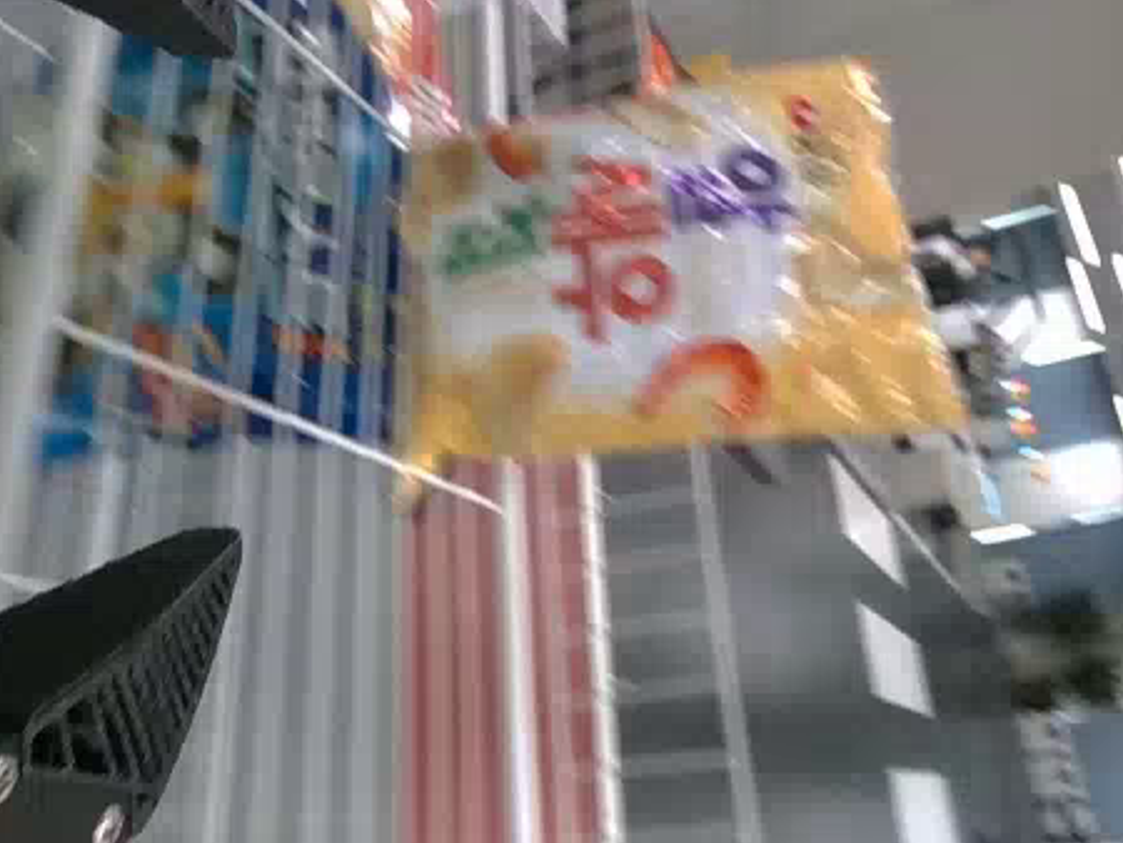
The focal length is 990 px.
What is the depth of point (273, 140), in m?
0.470
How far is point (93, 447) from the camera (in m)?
0.465
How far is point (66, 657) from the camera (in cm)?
11.7
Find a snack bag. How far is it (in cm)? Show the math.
Position in the image: (670, 270)
Edge pixels: (423, 277), (906, 244)
Span in the image = √((906 − 423)² + (277 − 244)²) = 484 px
Real span ≈ 20.3 cm
Distance from the camera = focal length × real span / span in the image = 990 × 20.3 / 484 = 41.5 cm
